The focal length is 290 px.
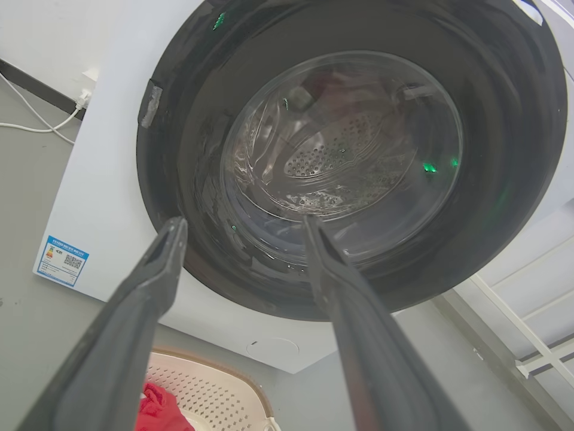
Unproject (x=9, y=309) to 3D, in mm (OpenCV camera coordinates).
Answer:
(-482, 166, 453)

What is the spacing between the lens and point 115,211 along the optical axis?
1.375 ft

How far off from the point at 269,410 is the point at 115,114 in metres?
0.508

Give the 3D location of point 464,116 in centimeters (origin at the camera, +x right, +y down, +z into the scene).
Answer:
(20.4, -11.5, 35.7)

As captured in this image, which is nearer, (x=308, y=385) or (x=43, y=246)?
(x=43, y=246)

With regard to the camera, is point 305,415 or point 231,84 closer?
point 231,84

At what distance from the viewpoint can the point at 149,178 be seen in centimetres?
35.3

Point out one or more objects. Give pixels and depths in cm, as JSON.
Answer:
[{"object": "laundry basket", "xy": [210, 391], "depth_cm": 49.4}]

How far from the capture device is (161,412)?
428mm

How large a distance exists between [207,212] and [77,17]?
0.837 m

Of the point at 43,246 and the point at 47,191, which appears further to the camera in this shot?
the point at 47,191

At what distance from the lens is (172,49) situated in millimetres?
279

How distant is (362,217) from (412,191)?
8.8cm

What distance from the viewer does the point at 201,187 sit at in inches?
15.25

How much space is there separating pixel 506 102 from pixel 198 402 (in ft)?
2.041

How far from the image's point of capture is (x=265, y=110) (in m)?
0.384

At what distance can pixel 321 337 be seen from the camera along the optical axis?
64.5 centimetres

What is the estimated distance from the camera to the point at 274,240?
48.6cm
